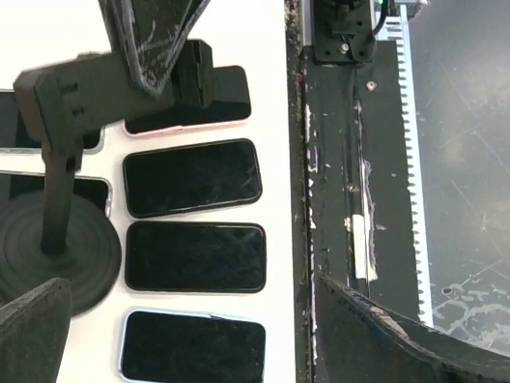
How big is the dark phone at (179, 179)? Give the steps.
Physical size ≈ 14.8 cm
Opposite edges: (125, 187), (257, 169)
Size in the image = sqrt((257 - 125)^2 + (187 - 169)^2) = 133 px
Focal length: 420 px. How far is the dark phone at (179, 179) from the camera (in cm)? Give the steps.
Distance = focal length * physical size / size in the image = 420 * 14.8 / 133 = 46.7 cm
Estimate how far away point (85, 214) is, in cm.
34.9
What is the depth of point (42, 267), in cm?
31.9
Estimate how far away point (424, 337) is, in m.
0.09
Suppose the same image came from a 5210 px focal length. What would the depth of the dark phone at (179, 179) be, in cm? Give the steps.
Distance = focal length * physical size / size in the image = 5210 * 14.8 / 133 = 579.8 cm
